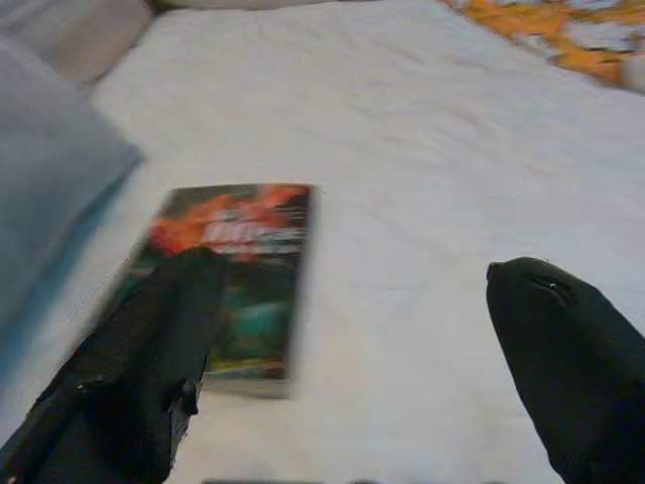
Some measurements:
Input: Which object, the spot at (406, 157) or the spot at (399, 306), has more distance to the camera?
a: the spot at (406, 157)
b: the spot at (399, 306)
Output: a
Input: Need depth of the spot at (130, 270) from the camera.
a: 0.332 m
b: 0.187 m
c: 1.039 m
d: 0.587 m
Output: a
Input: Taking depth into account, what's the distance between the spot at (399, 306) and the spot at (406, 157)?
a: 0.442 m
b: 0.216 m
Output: b
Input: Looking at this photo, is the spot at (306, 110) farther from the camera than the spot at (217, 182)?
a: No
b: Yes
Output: b
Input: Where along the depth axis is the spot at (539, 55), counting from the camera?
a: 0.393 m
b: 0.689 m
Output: b
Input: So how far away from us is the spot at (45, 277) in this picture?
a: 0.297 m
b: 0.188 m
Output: a
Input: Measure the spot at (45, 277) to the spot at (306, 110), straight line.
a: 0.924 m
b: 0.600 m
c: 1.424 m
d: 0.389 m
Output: d
